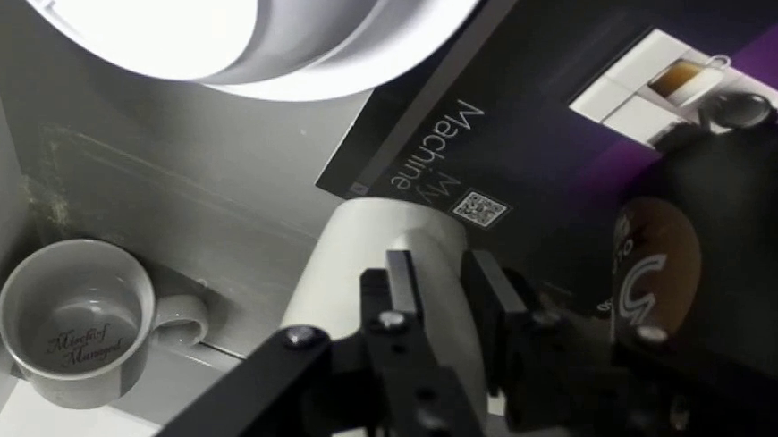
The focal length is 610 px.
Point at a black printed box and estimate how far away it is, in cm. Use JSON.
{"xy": [514, 73], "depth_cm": 18.6}
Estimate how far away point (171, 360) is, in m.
0.496
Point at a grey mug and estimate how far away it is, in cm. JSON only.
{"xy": [76, 315], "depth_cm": 44.9}
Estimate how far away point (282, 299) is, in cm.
38.4
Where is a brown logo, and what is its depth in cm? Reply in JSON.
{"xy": [657, 269], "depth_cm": 17.4}
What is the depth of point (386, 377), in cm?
10.2
